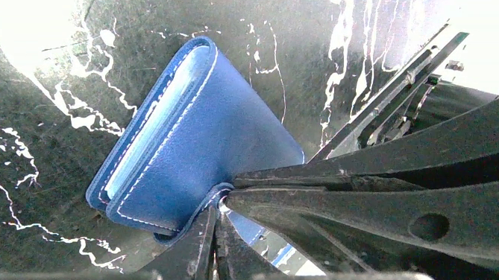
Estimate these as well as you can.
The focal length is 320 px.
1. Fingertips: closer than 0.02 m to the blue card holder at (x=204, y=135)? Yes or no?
No
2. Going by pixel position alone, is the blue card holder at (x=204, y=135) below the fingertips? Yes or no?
No
